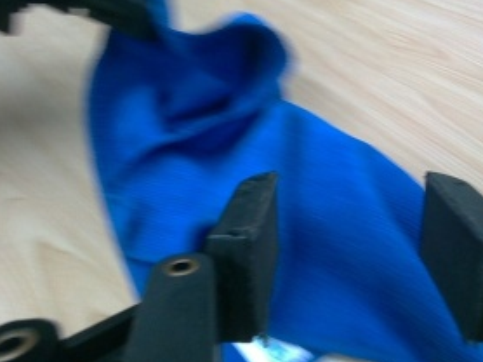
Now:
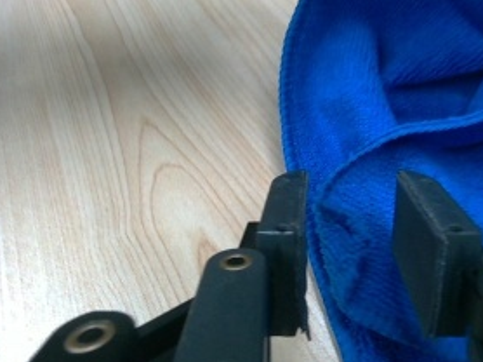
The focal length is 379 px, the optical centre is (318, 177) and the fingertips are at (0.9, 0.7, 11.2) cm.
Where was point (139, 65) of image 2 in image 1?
out of view
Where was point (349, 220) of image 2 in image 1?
[120, 200]
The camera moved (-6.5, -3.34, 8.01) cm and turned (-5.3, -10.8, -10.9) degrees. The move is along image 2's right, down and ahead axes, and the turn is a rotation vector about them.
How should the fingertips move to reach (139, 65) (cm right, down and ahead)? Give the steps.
Match in image 1: out of view, so can't triangulate
Depth ≈ 20.0 cm
Right of the camera = (x - centre x) × depth / focal length = (139 - 318) × 20.0 / 379 = -9.4 cm
Down from the camera = (y - centre y) × depth / focal length = (65 - 177) × 20.0 / 379 = -5.9 cm
Offset = (right, down, depth) - fingertips = (-9.4, -5.9, 20.0) - (0.9, 0.7, 11.2) = (-10.3, -6.6, 8.8) cm
Between the fingers? no
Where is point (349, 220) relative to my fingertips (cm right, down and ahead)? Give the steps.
Match in image 1: (120, 200)
Lens distortion: small
Corrected for the turn = (120, 200) rotated by (5.3, 10.8, 10.9) degrees = (205, 136)
Parallax in x = 205 - 349 = -144 px
Pixels from centre = 205 - 318 = -113 px
Depth = (focal length × move right - pixels from centre × move ahead) / parallax = (379 × (-6.5) - (-113) × 8.01) / (-144) = (-2463.5 - (-905.13)) / (-144) = -1558.37 / (-144) = 10.8 cm
Right of the camera = (x - centre x) × depth / focal length = (349 - 318) × 10.8 / 379 = 0.9 cm
Down from the camera = (y - centre y) × depth / focal length = (220 - 177) × 10.8 / 379 = 1.2 cm
Offset = (right, down, depth) - fingertips = (0.9, 1.2, 10.8) - (0.9, 0.7, 11.2) = (0.0, 0.5, -0.4) cm
Between the fingers? yes
